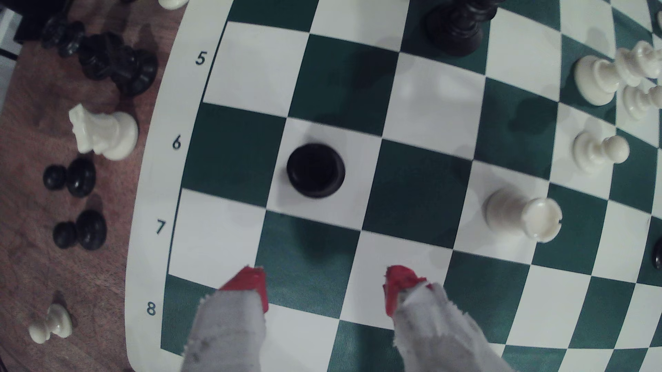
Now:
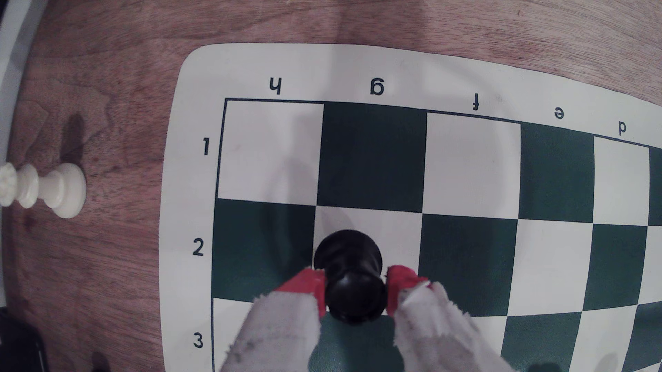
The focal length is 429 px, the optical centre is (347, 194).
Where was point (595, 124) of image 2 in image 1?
out of view
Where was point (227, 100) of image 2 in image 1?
out of view
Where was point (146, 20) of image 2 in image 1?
out of view
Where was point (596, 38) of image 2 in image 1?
out of view
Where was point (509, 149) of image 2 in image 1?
out of view
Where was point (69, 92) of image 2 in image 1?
out of view
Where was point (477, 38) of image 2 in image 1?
out of view
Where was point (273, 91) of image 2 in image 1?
out of view
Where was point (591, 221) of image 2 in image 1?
out of view
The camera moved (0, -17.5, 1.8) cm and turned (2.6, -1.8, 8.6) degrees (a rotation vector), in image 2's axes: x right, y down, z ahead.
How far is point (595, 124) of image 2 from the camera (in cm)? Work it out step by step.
Match in image 1: out of view, so can't triangulate
Depth ≈ 15.1 cm
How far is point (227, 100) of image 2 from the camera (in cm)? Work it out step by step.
Match in image 1: out of view, so can't triangulate
Depth ≈ 15.3 cm
